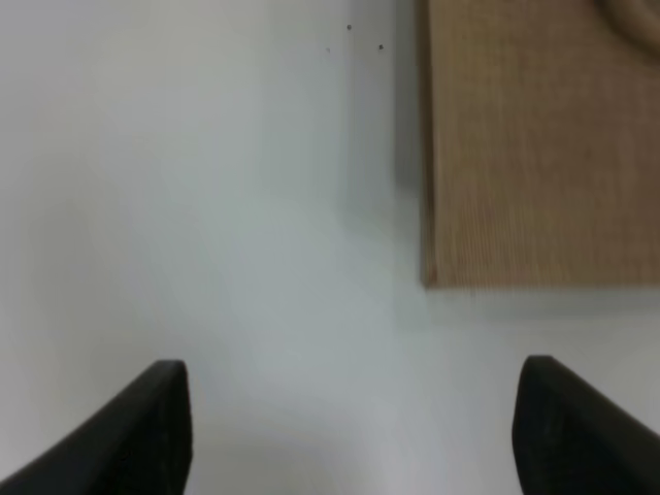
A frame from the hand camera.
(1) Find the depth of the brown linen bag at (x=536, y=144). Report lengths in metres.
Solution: 0.352
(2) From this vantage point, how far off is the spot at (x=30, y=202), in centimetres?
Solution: 39.4
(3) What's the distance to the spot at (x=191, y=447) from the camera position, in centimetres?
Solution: 12.5
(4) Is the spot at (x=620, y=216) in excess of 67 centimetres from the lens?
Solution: No
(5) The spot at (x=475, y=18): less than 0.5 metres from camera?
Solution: Yes
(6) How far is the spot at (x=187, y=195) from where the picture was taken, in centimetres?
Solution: 39.2
